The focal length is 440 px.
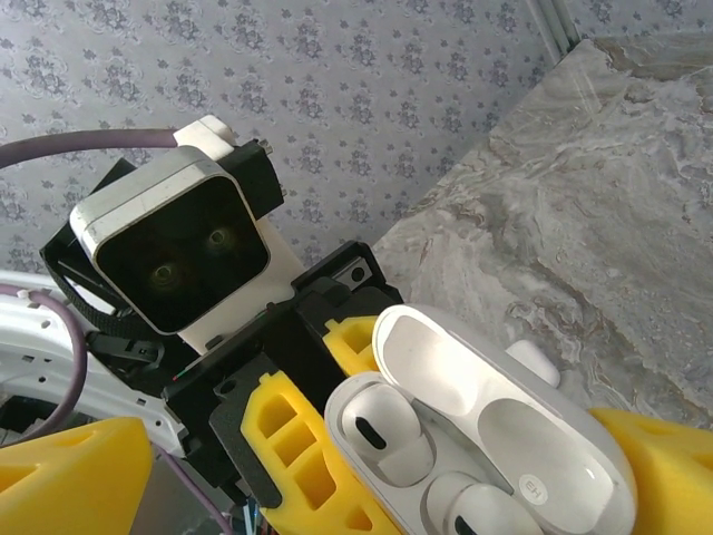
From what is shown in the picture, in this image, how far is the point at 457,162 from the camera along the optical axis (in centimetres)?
79.6

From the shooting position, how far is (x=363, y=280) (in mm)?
169

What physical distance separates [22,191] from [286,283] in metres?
0.610

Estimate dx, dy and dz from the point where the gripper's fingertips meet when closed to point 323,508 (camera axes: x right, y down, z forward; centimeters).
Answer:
(-0.9, 1.6, -0.1)

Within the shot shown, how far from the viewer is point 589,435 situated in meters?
0.068

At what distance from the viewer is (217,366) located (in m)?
0.136

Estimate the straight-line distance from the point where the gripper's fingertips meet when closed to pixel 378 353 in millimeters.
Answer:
17

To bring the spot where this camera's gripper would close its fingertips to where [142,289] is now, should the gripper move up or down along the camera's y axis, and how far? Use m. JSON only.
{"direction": "up", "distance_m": 0.030}

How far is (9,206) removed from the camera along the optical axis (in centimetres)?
58.4

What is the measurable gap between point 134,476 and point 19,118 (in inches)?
25.67

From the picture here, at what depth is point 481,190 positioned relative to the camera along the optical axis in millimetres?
638

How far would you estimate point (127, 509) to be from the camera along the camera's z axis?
0.284 feet

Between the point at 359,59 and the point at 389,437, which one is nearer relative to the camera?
the point at 389,437

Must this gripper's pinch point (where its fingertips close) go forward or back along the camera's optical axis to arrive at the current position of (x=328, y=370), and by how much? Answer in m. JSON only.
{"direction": "forward", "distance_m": 0.063}

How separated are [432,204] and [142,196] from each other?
0.620 metres

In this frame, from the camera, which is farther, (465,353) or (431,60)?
(431,60)

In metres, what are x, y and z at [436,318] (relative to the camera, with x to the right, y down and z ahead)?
(0.016, 0.010, 0.088)

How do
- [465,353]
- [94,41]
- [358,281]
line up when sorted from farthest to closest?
[94,41] > [358,281] > [465,353]

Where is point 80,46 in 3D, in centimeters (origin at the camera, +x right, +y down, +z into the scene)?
(-35.3, -28.0, 54.7)

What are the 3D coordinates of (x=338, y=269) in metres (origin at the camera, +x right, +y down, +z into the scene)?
(-0.008, 0.001, 0.166)

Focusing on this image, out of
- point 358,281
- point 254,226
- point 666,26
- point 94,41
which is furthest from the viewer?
point 666,26

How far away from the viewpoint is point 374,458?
0.277ft

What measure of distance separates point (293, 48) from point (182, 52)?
0.506 feet

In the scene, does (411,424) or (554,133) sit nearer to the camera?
(411,424)

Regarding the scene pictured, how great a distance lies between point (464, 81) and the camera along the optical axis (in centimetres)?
74.2

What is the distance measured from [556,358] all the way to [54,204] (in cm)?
66.4

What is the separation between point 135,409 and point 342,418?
0.392 m
